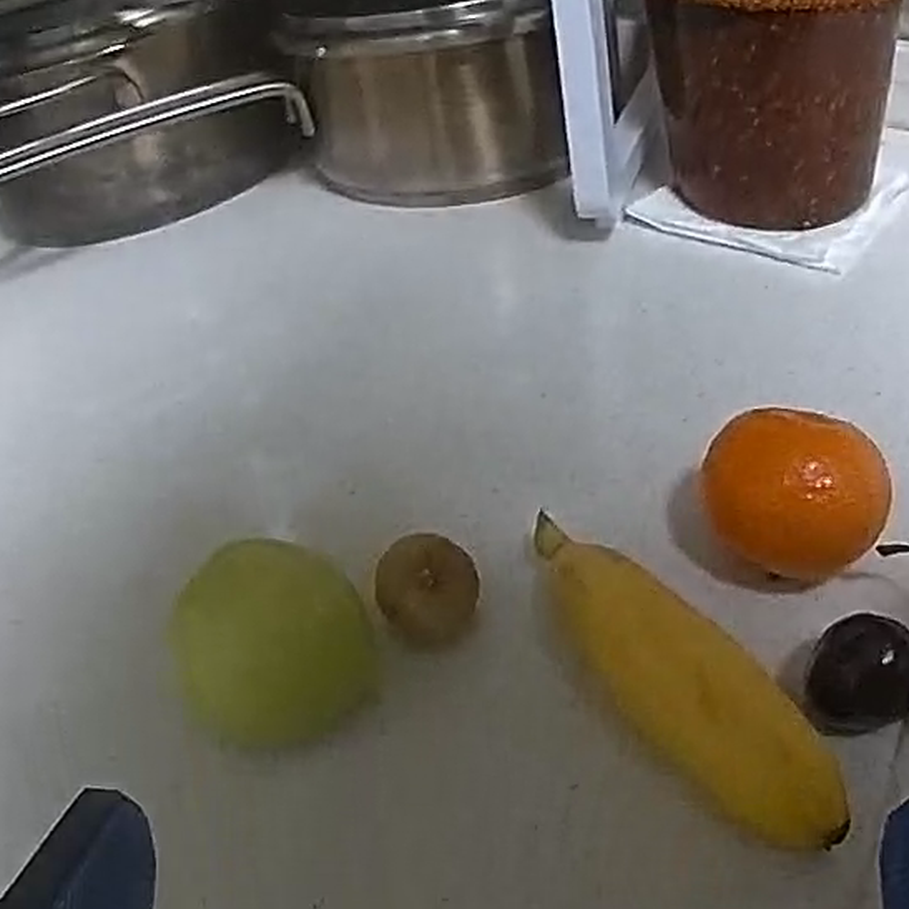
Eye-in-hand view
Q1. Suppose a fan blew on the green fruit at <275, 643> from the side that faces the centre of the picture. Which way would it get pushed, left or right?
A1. left

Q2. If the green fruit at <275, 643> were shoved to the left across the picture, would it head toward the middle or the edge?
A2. the edge

